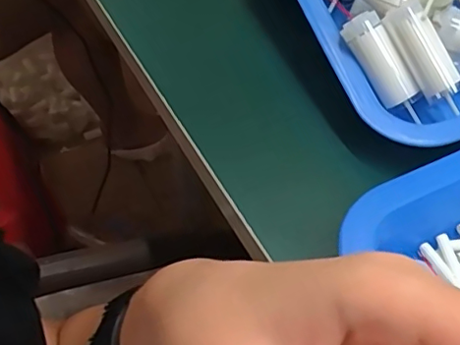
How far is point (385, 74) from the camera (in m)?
0.275
